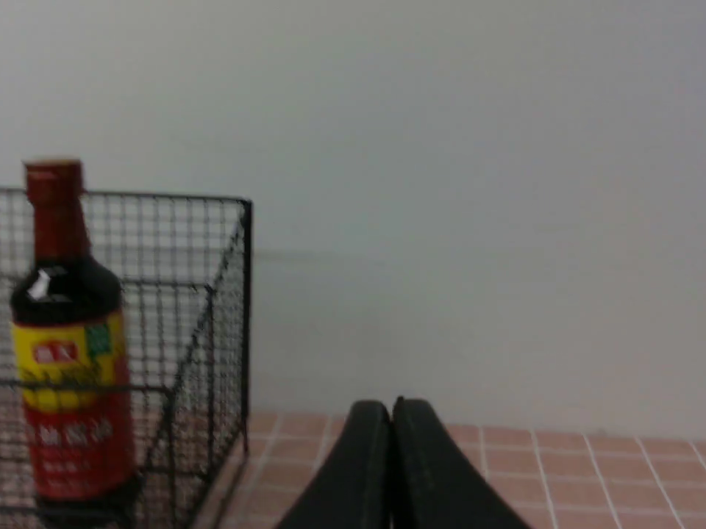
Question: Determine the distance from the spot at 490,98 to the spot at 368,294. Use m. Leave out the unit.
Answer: 0.198

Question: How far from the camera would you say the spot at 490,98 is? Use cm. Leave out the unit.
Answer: 53.4

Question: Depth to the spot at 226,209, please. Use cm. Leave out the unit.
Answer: 58.7

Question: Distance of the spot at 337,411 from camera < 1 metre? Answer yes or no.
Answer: yes

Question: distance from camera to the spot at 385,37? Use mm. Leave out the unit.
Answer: 528

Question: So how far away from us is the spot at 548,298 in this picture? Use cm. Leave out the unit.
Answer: 58.4

